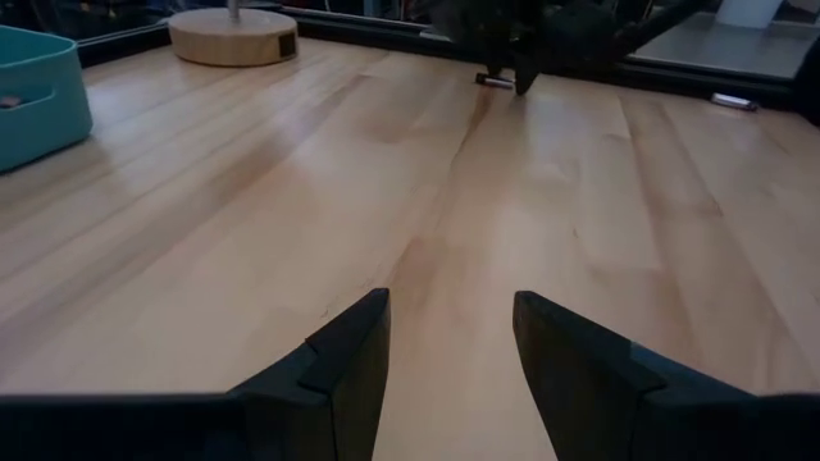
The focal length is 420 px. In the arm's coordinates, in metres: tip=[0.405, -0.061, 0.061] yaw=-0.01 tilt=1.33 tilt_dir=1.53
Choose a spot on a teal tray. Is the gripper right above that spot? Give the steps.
Teal tray: pixel (46, 123)
Going straight down, the gripper lands at: (420, 434)
Gap right in the picture ~ -0.240 m
Gap up in the picture ~ 0.176 m
Picture right, in the arm's axes = (cos(yaw), sin(yaw)) = (cos(-0.01), sin(-0.01)) = (1.000, -0.010)
Picture up, in the arm's axes = (-sin(yaw), cos(yaw)) = (0.010, 1.000)
Move = gap right * picture right + gap up * picture up = -0.240 * (1.000, -0.010) + 0.176 * (0.010, 1.000) = (-0.238, 0.178) m
Goal = tip + move = (0.405, -0.061) + (-0.238, 0.178) = (0.167, 0.117) m
Distance to move = sqrt((-0.238)**2 + 0.178**2) = 0.297 m
Lined up (within 0.02 m)? 0.297 >= 0.02, so no
